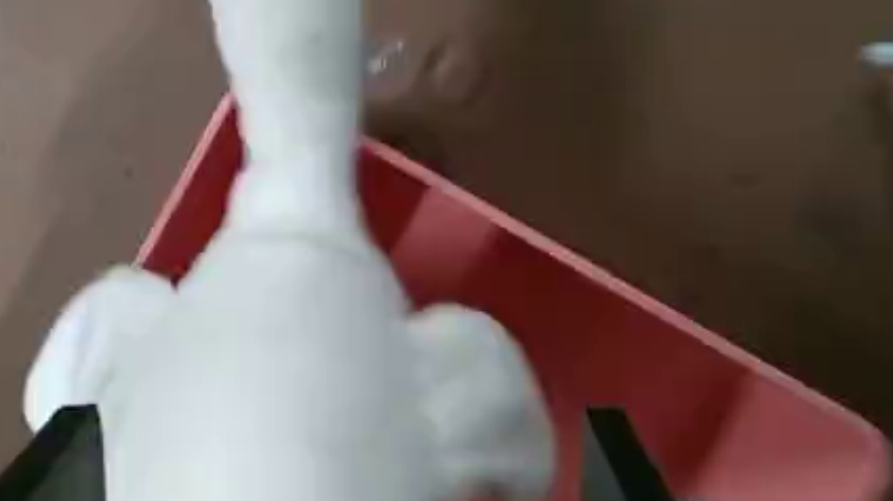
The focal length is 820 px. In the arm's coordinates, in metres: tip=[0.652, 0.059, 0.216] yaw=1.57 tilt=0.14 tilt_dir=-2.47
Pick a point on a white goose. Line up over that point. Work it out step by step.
White goose: at (274, 358)
Spot straight below the gripper: (377, 344)
Offset right in the image ≈ -0.024 m
Offset up in the image ≈ -0.001 m
Image right, in the arm's axes = (cos(yaw), sin(yaw)) = (cos(1.57), sin(1.57)) = (0.001, 1.000)
Image up, in the arm's axes = (-sin(yaw), cos(yaw)) = (-1.000, 0.001)
Move = offset right × image right + offset up × image up = -0.024 × (0.001, 1.000) + (-0.001) × (-1.000, 0.001) = (0.001, -0.024) m
New position = tip + move = (0.652, 0.059) + (0.001, -0.024) = (0.653, 0.035) m
Distance to move = √(0.001² + (-0.024)²) = 0.024 m
Already lined up (within 0.02 m)? 0.024 ≥ 0.02, so no
